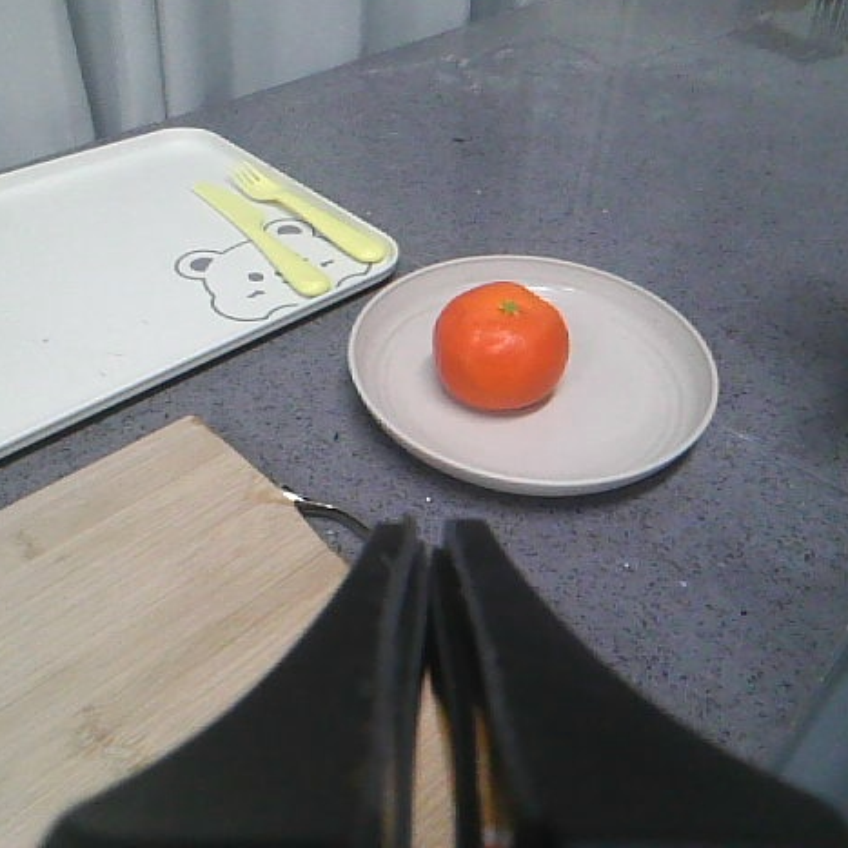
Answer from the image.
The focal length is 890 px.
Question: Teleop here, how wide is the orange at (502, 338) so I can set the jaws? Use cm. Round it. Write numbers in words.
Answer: seven centimetres

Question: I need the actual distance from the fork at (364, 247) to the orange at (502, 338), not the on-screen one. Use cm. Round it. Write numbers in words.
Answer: eighteen centimetres

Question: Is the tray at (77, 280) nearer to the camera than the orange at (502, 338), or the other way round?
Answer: the orange

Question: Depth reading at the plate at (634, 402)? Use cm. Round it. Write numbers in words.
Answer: forty-nine centimetres

